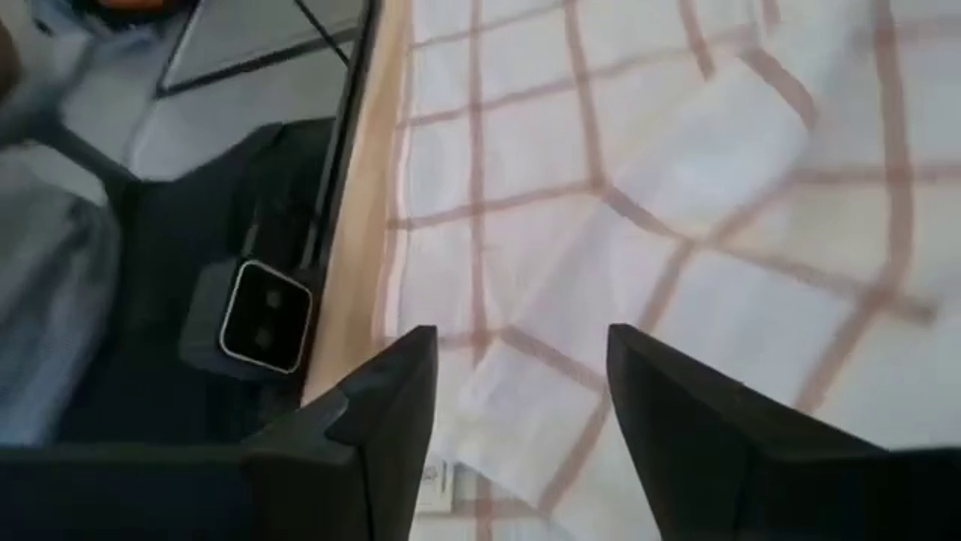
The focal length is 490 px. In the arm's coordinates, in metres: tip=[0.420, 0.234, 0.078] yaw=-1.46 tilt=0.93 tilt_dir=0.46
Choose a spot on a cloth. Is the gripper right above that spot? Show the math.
Cloth: at (679, 166)
Going straight down, the gripper lands at: (604, 421)
Error right in the picture ≈ 0.043 m
Error up in the picture ≈ 0.099 m
Picture right, in the arm's axes = (cos(yaw), sin(yaw)) = (cos(-1.46), sin(-1.46)) = (0.111, -0.994)
Picture up, in the arm's axes = (-sin(yaw), cos(yaw)) = (0.994, 0.111)
Move = error right * picture right + error up * picture up = 0.043 * (0.111, -0.994) + 0.099 * (0.994, 0.111) = (0.103, -0.032) m
Target = tip + move = (0.420, 0.234) + (0.103, -0.032) = (0.523, 0.202) m
Length of the move = sqrt(0.103^2 + (-0.032)^2) = 0.108 m
Lined up (within 0.02 m)? 0.108 >= 0.02, so no
